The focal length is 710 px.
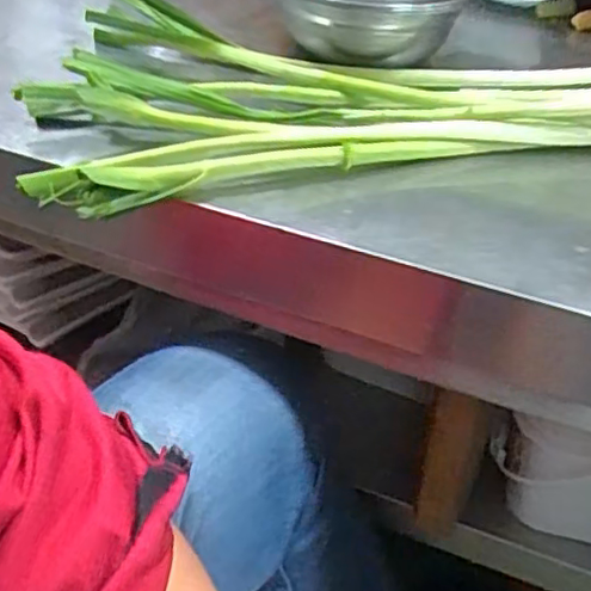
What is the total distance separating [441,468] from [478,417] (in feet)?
0.200

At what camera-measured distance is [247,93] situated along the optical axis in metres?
0.446

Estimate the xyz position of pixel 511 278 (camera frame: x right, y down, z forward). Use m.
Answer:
(0.101, -0.008, 0.330)

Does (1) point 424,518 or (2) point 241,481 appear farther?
(1) point 424,518

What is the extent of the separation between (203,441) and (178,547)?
2.43 inches

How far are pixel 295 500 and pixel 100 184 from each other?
0.217 m

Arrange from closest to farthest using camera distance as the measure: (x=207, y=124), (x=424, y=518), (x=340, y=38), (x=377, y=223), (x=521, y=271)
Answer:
(x=521, y=271)
(x=377, y=223)
(x=207, y=124)
(x=340, y=38)
(x=424, y=518)

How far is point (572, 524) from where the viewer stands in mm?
550

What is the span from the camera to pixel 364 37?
497 millimetres

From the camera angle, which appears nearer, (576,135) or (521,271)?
(521,271)

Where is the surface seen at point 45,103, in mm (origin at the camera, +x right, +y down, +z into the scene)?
(-148, -114, 426)

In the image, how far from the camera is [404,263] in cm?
34.0

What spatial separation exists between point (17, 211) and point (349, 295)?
0.215 metres

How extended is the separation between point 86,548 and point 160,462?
57 mm

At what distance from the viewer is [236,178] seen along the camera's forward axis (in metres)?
0.388

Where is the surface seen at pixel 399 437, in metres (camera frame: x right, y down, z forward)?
(0.110, 0.149, 0.754)

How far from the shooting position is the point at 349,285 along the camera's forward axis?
0.361m

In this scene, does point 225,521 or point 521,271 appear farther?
point 225,521

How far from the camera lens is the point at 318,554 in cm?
50.1

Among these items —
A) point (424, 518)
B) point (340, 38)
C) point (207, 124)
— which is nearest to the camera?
point (207, 124)

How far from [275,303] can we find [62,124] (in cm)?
17.2

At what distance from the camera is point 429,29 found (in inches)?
19.99

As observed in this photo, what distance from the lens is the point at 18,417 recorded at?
1.005ft
